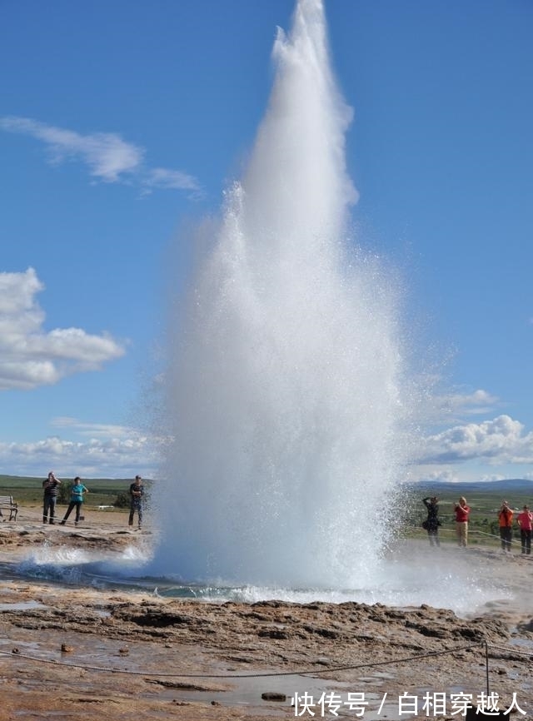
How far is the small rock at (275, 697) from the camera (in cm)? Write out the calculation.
Edges: (260, 695), (286, 697)
Real size: about 21.2 cm
Size in pixels = sqrt((286 - 260)^2 + (697 - 695)^2) = 26 px
Focal length: about 920 px
Distance from the camera = focal length * real size / size in pixels = 920 * 21.2 / 26 = 750.2 cm
